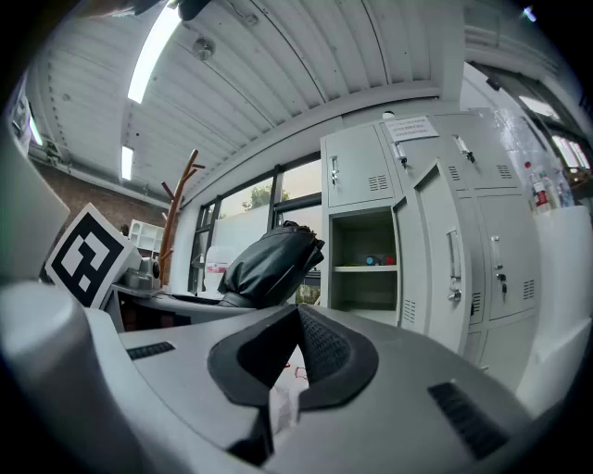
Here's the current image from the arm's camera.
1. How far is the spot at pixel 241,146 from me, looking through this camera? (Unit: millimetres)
1903 millimetres.
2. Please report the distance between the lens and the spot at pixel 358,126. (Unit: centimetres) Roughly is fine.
58 centimetres.
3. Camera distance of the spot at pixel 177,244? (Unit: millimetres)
3177 millimetres.
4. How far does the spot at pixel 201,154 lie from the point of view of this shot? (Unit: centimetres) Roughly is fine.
193 centimetres.
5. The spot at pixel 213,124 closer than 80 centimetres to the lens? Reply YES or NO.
NO.
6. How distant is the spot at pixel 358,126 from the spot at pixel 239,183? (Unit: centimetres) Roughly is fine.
238 centimetres.
